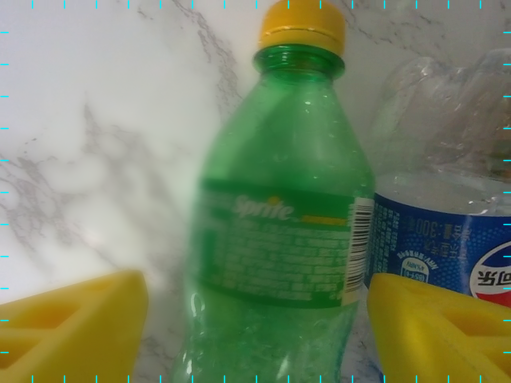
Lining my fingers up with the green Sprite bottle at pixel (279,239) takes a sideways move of 0.6 cm to the right.
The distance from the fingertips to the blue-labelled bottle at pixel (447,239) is 6.0 cm.
